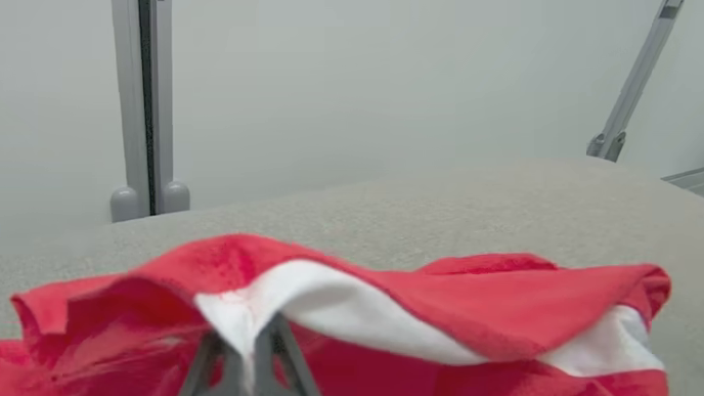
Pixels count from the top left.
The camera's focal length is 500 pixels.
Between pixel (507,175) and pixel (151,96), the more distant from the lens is pixel (151,96).
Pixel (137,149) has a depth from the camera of six hundred fifty-three millimetres.
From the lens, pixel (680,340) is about three hundred twenty-seven millimetres away.
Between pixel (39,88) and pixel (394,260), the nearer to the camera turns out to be pixel (394,260).
